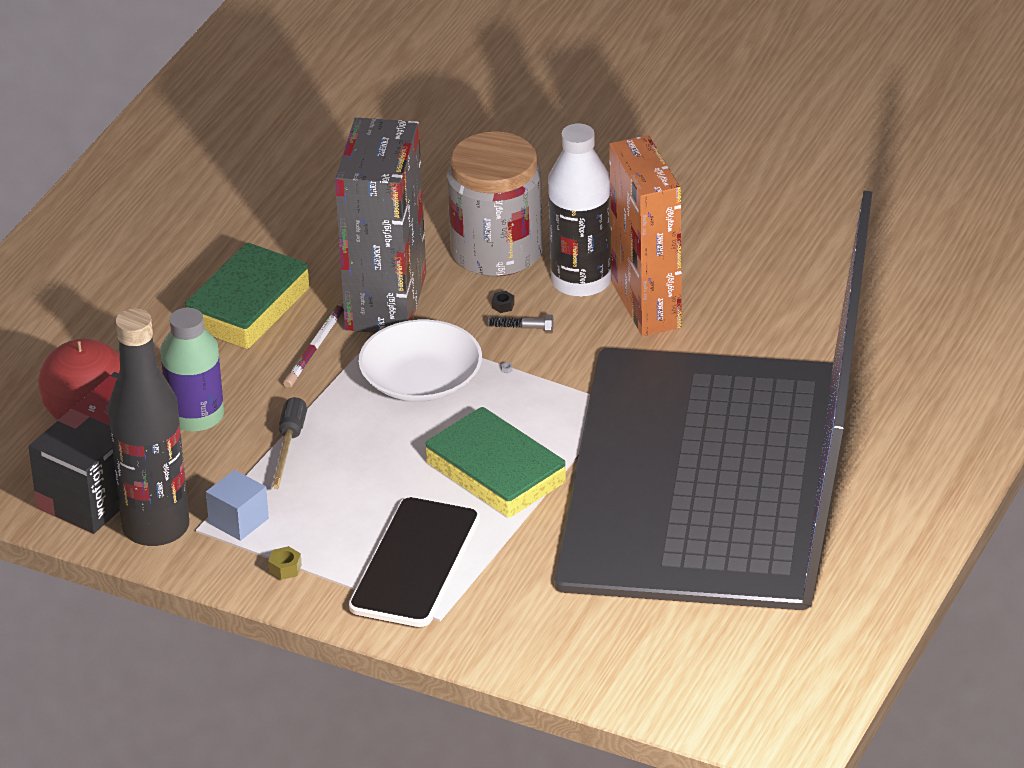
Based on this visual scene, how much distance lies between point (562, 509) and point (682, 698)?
0.863 ft

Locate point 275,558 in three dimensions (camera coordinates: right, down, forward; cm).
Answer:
(-20.6, 15.2, 368.1)

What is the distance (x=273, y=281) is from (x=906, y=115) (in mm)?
675

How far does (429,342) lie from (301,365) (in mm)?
120

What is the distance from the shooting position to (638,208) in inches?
151.06

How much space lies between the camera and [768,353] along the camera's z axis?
3901 mm

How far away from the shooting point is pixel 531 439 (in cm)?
377.2

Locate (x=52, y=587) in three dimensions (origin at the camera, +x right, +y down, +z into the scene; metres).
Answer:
(-0.539, 0.239, 4.961)

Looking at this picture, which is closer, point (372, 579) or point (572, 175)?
point (372, 579)

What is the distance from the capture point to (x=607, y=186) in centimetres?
391.4

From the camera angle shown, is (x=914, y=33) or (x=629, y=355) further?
(x=914, y=33)

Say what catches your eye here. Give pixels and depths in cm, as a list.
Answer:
- screwdriver [289, 431]: 380.9 cm
- bottle [146, 439]: 364.0 cm

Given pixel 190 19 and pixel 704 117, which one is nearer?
pixel 704 117

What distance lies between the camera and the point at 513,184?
393.5 centimetres

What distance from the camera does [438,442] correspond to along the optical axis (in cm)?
377.3

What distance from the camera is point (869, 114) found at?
418.5cm

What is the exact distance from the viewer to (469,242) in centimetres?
397.7

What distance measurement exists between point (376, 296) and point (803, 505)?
0.466 m
